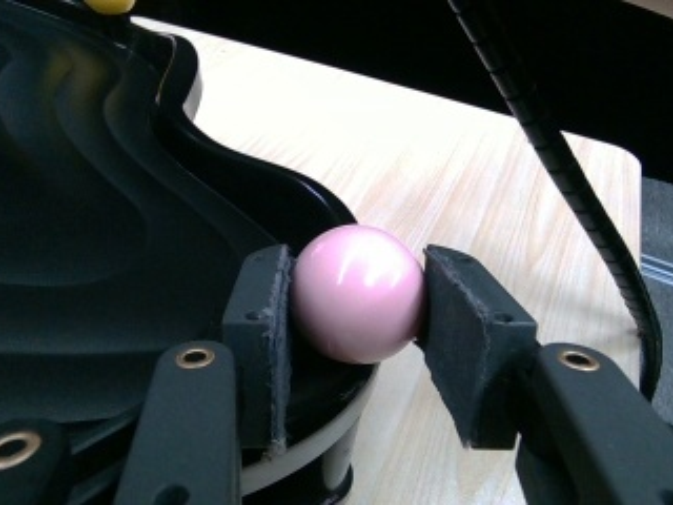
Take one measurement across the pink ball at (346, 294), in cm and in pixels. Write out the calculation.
Physical size: about 2.7 cm
Edges: (293, 294), (423, 294)
Apparent size = 423 - 293 = 130 px
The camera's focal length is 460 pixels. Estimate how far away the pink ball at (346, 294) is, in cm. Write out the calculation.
Depth = focal length * physical size / apparent size = 460 * 2.7 / 130 = 9.6 cm
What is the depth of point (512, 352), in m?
0.07
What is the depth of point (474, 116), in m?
0.43
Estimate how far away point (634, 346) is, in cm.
26.1
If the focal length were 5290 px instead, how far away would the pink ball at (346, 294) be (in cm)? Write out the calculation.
Depth = focal length * physical size / apparent size = 5290 * 2.7 / 130 = 109.9 cm
